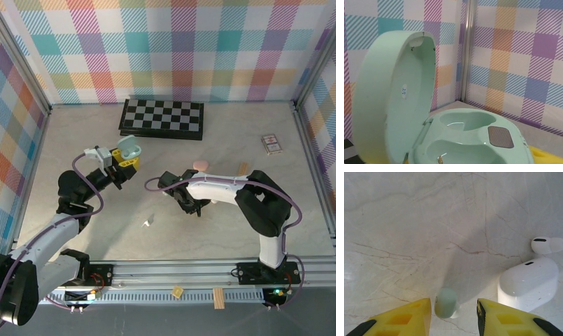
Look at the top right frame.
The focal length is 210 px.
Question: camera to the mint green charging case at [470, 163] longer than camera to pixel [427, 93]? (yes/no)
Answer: no

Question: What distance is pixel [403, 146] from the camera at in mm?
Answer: 75 millimetres

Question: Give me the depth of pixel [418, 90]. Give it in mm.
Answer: 101 millimetres

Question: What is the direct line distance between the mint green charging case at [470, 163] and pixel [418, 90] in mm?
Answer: 45 millimetres

